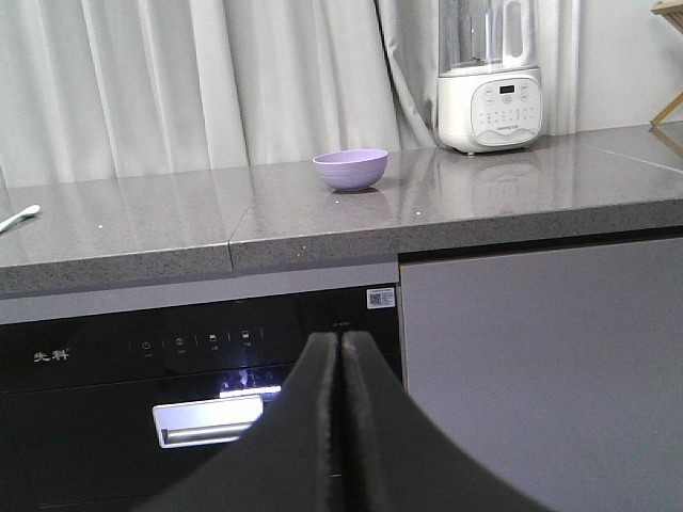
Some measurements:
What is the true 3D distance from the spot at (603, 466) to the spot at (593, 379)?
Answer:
17.0 centimetres
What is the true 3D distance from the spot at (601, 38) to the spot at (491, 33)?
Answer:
30.7 centimetres
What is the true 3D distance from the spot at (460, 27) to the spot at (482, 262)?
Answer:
72.8 centimetres
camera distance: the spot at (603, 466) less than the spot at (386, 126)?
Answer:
Yes
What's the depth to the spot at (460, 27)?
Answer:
124.7 centimetres
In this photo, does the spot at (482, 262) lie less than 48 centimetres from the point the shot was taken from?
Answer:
No
